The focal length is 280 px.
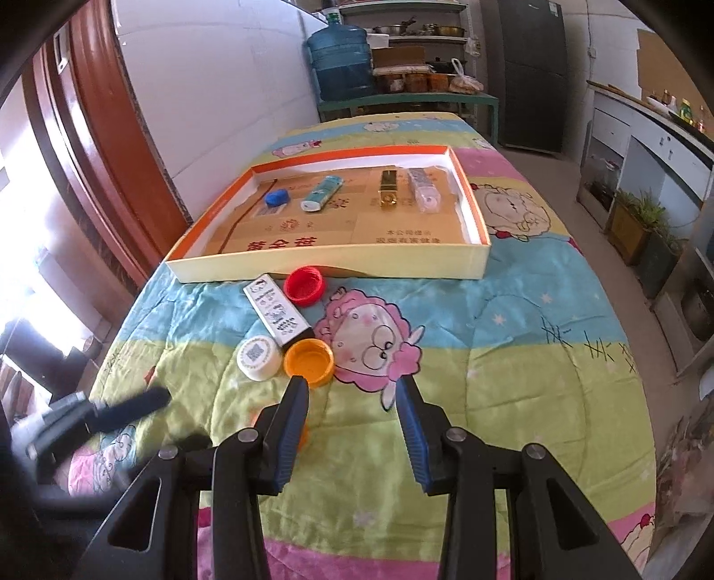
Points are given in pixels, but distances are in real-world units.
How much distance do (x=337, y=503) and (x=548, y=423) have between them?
12.6cm

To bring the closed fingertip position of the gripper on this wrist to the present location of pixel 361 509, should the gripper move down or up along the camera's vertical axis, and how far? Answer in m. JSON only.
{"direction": "down", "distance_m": 0.064}

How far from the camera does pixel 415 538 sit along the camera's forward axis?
0.320 ft

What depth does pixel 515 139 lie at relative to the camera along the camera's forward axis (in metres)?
1.57

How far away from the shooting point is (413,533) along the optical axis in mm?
100

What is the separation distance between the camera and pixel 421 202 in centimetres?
25.5

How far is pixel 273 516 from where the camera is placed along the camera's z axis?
0.11m

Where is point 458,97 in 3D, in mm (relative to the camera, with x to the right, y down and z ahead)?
(449, -920, 847)

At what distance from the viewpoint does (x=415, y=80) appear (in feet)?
2.87

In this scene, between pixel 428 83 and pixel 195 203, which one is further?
pixel 428 83

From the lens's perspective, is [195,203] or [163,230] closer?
[163,230]

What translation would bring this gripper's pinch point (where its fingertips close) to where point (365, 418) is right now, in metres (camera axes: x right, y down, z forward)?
(0.005, 0.024, 0.017)

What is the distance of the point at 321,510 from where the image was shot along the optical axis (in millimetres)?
115

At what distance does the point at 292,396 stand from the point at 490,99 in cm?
133.4

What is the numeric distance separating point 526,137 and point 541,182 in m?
0.65

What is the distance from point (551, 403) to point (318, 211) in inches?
10.85

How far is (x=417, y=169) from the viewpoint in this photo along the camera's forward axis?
0.936 ft

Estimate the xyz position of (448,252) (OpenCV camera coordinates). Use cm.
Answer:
(6.5, -4.1, 18.0)

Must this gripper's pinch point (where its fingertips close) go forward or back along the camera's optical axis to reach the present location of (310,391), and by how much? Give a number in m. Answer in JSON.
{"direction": "forward", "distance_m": 0.032}

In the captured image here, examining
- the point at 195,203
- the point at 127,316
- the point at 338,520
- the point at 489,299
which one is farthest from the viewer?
the point at 195,203

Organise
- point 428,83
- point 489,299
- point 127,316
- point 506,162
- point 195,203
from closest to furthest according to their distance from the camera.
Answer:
point 489,299 → point 127,316 → point 506,162 → point 195,203 → point 428,83

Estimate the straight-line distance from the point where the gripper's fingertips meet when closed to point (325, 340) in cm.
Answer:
6.1

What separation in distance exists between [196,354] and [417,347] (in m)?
0.17

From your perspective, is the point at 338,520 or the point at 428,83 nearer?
the point at 338,520

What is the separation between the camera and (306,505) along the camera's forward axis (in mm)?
118

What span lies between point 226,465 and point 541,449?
0.311 feet

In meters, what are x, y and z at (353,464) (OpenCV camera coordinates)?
(-0.001, 0.081, 0.130)
